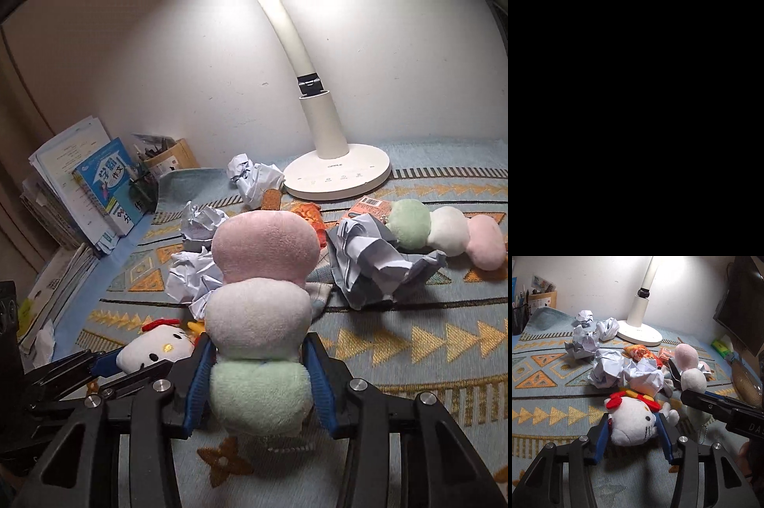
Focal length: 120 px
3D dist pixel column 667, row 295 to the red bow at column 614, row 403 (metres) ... 0.453
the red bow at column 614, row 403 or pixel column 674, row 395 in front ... red bow at column 614, row 403
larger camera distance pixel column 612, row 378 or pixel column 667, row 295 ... pixel column 667, row 295
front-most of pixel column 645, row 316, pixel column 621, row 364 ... pixel column 621, row 364
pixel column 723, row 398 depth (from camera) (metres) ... 0.135
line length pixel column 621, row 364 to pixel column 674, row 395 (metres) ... 0.115
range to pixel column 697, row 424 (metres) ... 0.145
